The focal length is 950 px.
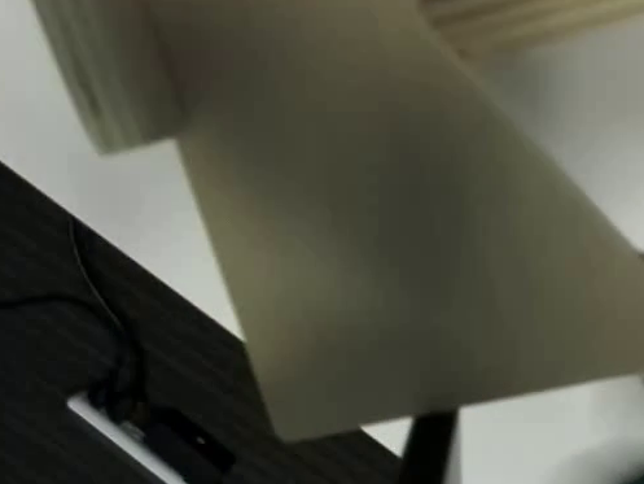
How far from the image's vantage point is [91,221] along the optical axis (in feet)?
1.002

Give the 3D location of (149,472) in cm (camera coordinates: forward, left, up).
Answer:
(131.8, 22.4, -30.8)

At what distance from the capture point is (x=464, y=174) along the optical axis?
0.451ft

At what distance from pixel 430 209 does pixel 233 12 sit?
0.124ft

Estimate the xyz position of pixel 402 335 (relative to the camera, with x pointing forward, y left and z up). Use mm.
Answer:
(147, -12, -14)

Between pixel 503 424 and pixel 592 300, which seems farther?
pixel 503 424

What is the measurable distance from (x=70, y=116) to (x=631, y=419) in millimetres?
186

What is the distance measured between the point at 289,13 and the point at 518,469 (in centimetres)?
19.5

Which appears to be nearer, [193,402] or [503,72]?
[503,72]

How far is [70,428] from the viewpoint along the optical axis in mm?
1335

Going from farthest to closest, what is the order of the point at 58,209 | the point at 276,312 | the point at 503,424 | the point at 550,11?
the point at 58,209, the point at 503,424, the point at 276,312, the point at 550,11

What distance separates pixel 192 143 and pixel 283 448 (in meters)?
1.167

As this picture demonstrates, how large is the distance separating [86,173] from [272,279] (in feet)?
0.542

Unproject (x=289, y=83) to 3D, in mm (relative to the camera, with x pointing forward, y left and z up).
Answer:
(141, 4, 22)

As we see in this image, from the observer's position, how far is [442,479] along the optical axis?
0.424 feet

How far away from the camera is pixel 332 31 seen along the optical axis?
137mm

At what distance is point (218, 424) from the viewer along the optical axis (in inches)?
50.47

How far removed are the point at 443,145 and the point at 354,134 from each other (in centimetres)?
1.3

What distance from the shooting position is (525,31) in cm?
13.1

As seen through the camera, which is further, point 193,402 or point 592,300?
point 193,402

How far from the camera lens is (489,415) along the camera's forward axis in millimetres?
287

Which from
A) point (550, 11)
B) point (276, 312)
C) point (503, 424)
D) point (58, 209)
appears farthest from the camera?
point (58, 209)

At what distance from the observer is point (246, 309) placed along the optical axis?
5.99 inches
